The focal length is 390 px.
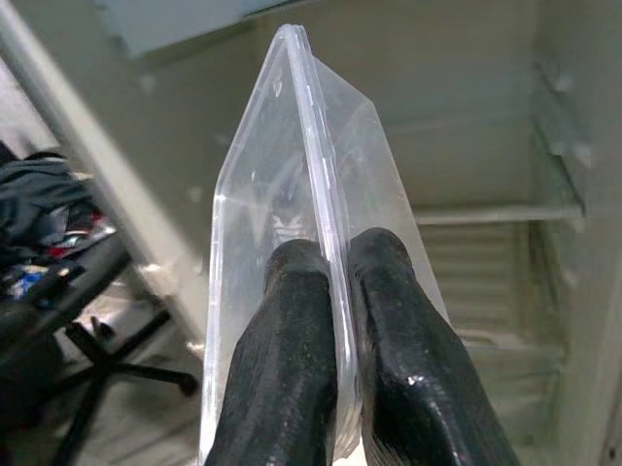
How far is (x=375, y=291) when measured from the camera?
0.07 meters

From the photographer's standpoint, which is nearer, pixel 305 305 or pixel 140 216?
pixel 305 305

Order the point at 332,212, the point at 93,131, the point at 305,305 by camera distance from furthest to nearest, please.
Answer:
the point at 93,131, the point at 332,212, the point at 305,305

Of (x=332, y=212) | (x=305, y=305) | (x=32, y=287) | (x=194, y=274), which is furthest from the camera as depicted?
(x=32, y=287)

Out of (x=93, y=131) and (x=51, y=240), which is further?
(x=51, y=240)

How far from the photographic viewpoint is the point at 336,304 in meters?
0.07

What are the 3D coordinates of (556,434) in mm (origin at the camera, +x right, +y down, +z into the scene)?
(302, 248, 476)

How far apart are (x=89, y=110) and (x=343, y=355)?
1.209 feet

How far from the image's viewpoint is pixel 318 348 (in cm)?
6.0

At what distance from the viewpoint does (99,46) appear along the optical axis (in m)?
0.36

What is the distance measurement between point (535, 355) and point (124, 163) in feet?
1.56

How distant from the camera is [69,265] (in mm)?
884

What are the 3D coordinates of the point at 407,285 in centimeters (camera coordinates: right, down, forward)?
(1.8, 1.0, 6.9)

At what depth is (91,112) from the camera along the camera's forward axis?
350mm

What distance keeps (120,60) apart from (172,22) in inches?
3.10

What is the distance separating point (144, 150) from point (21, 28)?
13.4 cm

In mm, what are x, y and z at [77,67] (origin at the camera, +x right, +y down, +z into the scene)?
(-199, -141, 338)

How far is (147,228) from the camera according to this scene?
0.40 m

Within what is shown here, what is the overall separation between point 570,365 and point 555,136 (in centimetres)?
23.2

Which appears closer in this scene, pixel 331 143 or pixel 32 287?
pixel 331 143

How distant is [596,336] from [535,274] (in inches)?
7.83

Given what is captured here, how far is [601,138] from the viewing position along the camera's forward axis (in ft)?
0.92

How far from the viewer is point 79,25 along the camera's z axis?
33.9cm
